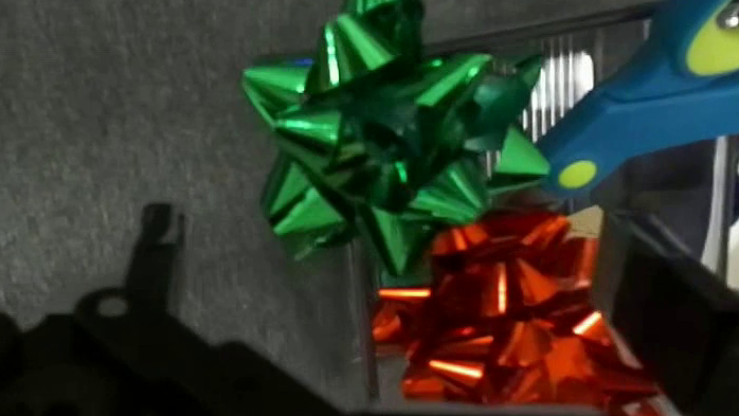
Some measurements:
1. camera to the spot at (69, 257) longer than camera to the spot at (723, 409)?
yes
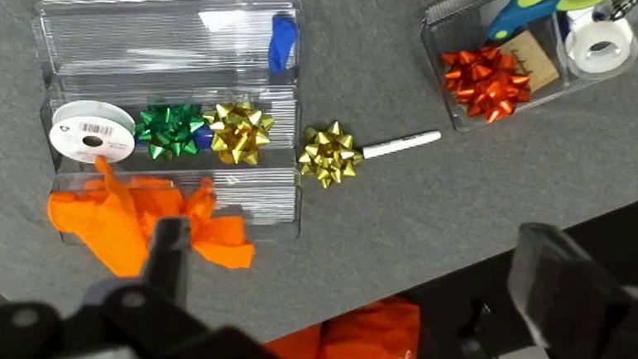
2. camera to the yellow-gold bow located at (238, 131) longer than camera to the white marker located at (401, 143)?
no
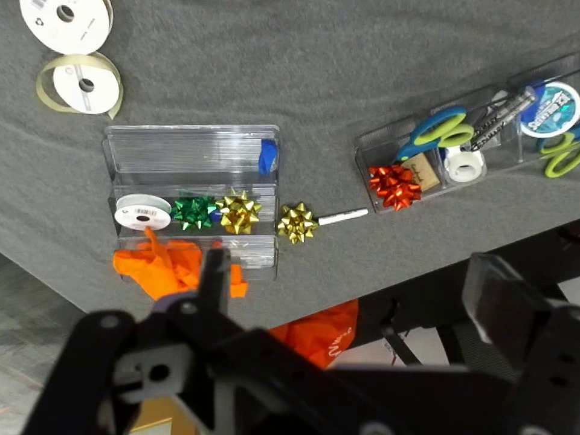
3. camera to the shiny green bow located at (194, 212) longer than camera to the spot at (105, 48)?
yes
